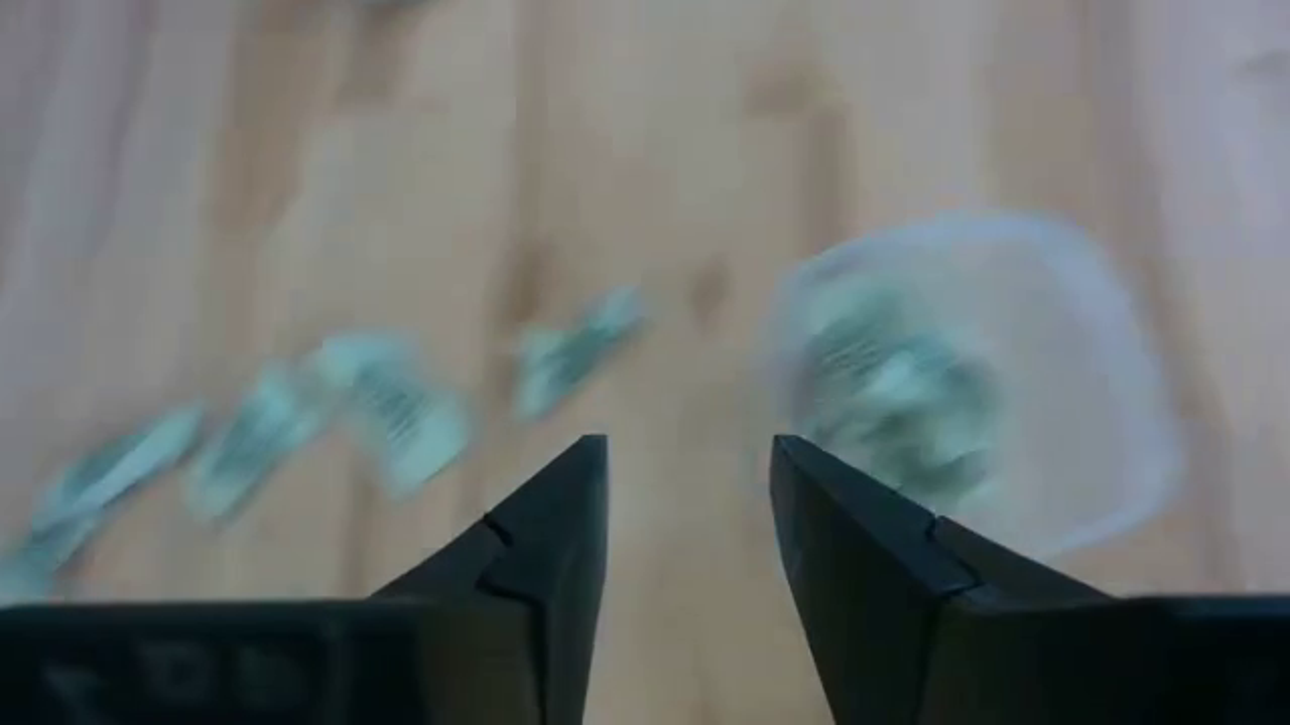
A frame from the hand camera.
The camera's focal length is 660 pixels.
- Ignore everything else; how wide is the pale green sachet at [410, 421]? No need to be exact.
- 3 cm
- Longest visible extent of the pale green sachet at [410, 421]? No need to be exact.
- 6 cm
